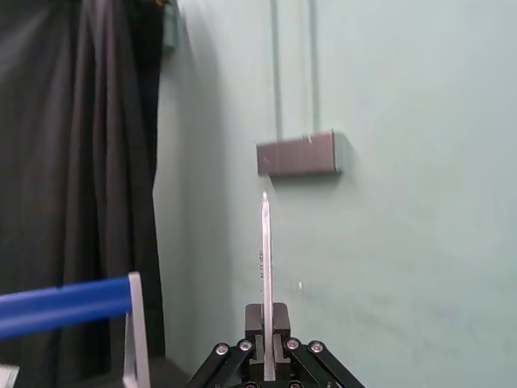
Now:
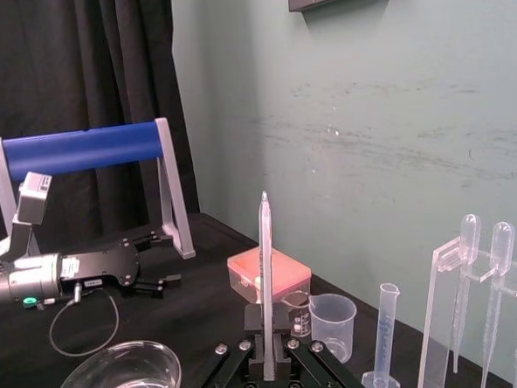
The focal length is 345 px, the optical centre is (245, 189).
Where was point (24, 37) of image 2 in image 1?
[17, 172]
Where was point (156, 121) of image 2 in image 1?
[129, 276]
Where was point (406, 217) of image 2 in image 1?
[365, 377]
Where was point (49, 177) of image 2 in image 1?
[14, 372]
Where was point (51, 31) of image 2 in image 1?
[43, 169]
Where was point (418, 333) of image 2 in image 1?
out of view
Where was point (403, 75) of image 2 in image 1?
[353, 244]
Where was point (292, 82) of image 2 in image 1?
[260, 232]
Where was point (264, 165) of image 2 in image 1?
[232, 304]
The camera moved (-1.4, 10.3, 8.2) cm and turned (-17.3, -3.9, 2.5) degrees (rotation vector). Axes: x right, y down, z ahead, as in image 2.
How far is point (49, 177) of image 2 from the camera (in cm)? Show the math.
Match in image 1: (14, 372)
Lens distortion: small
With the camera's turn undone = (14, 372) rotated by (17.3, 3.9, -2.5) degrees = (73, 257)
Disparity in y = 257 − 177 = 80 px
Pixels from centre = 257 − 189 = 68 px
Depth = (focal length × move down − pixels from centre × move ahead) ÷ disparity = (345 × 10.3 − 68 × 8.2) ÷ 80 = (3553.5 − 557.6) ÷ 80 = 2995.9 ÷ 80 = 37.4 cm
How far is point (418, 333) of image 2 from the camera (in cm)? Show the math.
Match in image 1: out of view, so can't triangulate
Depth ≈ 45.4 cm
